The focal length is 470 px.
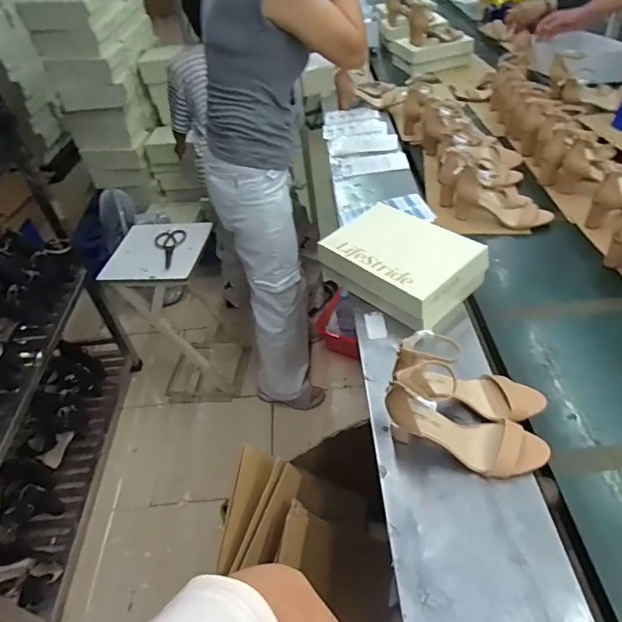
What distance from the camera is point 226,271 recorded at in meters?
2.241

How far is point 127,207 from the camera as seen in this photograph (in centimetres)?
212.7

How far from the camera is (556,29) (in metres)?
1.778

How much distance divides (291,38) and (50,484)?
1553 millimetres

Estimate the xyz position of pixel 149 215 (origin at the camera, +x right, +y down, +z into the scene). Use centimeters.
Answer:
(-82.5, -48.6, 239.5)

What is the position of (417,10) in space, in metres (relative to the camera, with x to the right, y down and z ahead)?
(0.489, -1.378, 2.153)

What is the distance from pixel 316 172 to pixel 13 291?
4.935 ft

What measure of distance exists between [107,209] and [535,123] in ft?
5.768

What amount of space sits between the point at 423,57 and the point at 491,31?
522mm

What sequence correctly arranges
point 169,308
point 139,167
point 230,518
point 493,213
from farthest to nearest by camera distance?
1. point 139,167
2. point 169,308
3. point 493,213
4. point 230,518

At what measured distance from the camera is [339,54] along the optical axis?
112.2 cm

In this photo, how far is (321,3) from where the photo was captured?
104.3 centimetres

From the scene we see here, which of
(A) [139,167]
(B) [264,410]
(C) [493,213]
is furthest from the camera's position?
(A) [139,167]

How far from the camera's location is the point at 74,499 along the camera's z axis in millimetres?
1583

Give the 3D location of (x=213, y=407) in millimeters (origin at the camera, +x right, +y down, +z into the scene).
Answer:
(-383, 381, 1841)

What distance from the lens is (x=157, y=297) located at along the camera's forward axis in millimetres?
1558

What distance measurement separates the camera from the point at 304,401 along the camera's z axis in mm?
1817

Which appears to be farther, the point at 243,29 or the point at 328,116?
the point at 328,116

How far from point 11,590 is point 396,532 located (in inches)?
48.64

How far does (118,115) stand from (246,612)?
2677 millimetres

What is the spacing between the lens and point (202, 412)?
1.843 meters

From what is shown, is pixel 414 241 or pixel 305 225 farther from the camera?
pixel 305 225

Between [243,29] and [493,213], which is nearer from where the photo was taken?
[243,29]
